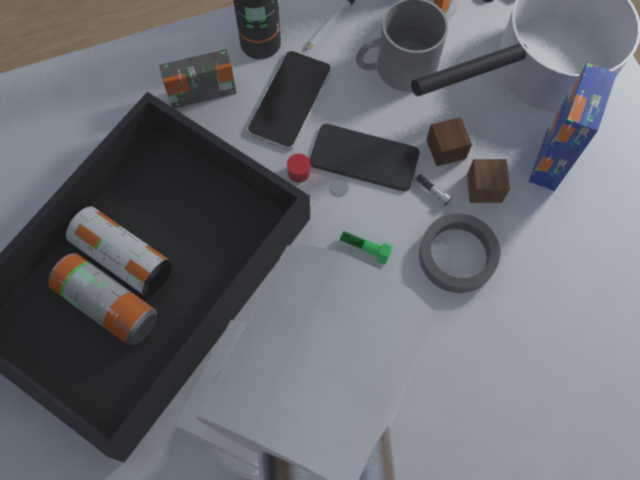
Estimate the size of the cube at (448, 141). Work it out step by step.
Actual size ~ 5.7 cm
Edges: (443, 121), (454, 161)
Size in the image = sqrt((454 - 443)**2 + (161 - 121)**2) = 41 px
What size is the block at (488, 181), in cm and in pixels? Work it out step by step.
Actual size ~ 5.7 cm
Edges: (488, 159), (488, 202)
Size in the image = 202 - 159 = 43 px
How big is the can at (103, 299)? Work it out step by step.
Actual size ~ 14.0 cm
Edges: (55, 264), (148, 332)
Size in the image = sqrt((148 - 55)**2 + (332 - 264)**2) = 115 px
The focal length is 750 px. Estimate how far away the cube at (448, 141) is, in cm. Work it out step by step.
Distance = focal length * actual size / size in the image = 750 * 5.7 / 41 = 104.3 cm
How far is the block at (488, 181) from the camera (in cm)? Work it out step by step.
Distance = focal length * actual size / size in the image = 750 * 5.7 / 43 = 99.4 cm
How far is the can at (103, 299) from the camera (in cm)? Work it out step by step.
Distance = focal length * actual size / size in the image = 750 * 14.0 / 115 = 91.3 cm
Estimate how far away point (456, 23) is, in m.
1.107
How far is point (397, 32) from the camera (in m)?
1.068
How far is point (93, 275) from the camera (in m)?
0.909
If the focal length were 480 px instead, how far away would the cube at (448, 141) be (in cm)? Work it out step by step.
Distance = focal length * actual size / size in the image = 480 * 5.7 / 41 = 66.7 cm
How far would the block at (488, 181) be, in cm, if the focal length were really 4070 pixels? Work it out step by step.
Distance = focal length * actual size / size in the image = 4070 * 5.7 / 43 = 539.5 cm
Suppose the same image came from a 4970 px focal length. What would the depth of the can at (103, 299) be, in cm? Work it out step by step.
Distance = focal length * actual size / size in the image = 4970 * 14.0 / 115 = 605.0 cm
